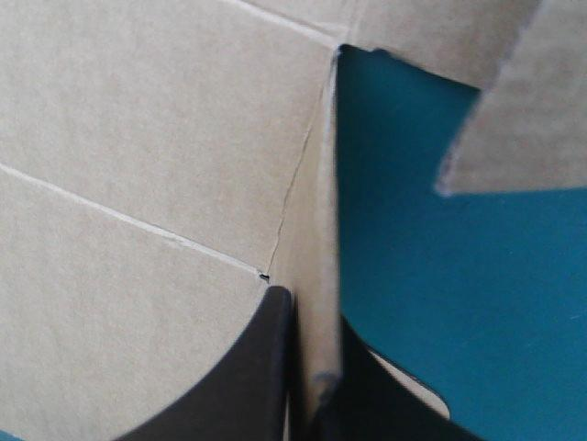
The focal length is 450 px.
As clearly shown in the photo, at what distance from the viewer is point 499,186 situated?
131 mm

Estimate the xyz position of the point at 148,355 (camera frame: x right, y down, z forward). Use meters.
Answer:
(-0.077, 0.083, 0.243)

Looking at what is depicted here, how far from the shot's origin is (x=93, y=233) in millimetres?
202

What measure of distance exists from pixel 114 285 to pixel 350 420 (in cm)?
18.0

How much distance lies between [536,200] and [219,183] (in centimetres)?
10.1

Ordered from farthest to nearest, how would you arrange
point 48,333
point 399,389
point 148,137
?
point 48,333, point 148,137, point 399,389

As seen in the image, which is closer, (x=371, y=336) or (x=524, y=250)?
(x=524, y=250)

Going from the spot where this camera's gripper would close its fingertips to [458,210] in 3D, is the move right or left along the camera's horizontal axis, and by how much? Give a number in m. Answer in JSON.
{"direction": "right", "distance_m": 0.049}

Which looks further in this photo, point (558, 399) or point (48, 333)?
point (48, 333)

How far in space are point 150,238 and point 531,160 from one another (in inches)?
5.67

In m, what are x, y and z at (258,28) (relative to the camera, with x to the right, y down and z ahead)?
(-0.010, -0.048, 0.128)

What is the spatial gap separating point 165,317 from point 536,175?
17.1cm

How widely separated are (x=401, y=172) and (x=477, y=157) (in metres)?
0.02

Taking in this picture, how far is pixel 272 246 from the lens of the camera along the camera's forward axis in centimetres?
17.2

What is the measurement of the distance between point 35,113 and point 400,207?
0.14 metres

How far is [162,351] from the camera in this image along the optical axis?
236 millimetres

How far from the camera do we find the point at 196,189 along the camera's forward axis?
168 millimetres

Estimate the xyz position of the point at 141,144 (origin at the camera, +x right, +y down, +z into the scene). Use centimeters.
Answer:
(-5.5, -2.0, 16.5)

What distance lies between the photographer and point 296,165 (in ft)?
0.49

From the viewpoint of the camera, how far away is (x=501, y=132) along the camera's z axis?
0.12m

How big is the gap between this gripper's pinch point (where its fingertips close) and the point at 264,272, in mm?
60

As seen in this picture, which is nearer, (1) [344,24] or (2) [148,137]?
(1) [344,24]

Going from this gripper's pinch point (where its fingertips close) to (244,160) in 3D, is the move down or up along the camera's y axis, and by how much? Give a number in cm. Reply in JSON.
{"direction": "up", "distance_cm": 4.5}

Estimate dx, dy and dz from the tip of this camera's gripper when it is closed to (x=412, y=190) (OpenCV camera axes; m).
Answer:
(0.036, -0.035, 0.018)

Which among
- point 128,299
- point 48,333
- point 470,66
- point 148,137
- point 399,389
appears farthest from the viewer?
point 48,333

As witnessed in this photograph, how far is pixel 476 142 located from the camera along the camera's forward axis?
12.6 cm

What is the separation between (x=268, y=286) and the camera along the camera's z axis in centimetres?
18.5
